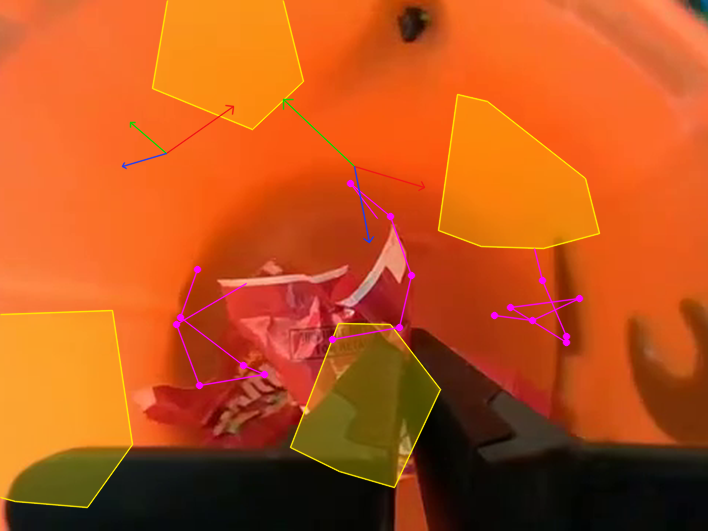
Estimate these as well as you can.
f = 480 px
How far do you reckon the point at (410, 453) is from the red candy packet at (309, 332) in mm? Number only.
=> 36
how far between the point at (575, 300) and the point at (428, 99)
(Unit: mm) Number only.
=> 73
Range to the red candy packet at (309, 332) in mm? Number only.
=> 112
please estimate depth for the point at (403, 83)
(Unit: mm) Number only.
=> 119
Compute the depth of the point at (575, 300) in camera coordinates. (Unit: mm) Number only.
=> 141
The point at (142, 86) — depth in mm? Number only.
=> 110
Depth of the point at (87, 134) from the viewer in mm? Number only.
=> 110
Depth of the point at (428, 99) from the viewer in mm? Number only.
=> 121
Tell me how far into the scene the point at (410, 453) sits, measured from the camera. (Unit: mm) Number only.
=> 92
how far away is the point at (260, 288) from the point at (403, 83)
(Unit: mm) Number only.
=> 62
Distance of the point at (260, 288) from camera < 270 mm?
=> Yes.
